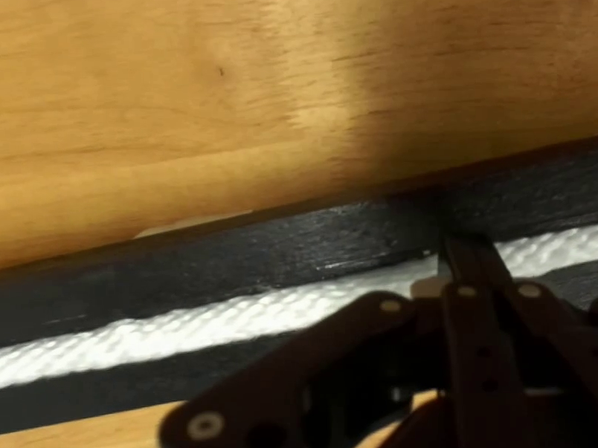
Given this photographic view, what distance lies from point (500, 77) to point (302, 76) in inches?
3.16

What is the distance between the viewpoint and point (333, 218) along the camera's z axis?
18.7cm

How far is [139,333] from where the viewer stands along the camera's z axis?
21.2 cm

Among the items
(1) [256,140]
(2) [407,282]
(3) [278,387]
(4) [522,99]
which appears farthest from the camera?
(1) [256,140]

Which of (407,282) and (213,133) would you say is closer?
(407,282)

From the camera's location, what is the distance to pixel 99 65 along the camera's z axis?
23.4 centimetres

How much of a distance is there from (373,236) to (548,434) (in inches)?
4.35

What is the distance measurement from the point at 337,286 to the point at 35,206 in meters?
0.153

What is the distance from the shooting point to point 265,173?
242 mm

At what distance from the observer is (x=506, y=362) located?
0.091 metres

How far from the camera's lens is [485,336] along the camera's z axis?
0.326 ft

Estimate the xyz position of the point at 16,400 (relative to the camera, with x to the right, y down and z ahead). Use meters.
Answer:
(-0.110, 0.070, 0.235)

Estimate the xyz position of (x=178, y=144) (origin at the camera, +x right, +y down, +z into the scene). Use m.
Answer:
(-0.051, -0.034, 0.243)

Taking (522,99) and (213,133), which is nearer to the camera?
(522,99)

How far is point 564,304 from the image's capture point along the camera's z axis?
0.395 ft

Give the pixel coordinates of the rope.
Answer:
(241,316)

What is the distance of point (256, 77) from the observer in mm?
225

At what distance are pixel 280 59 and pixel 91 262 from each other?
0.345ft
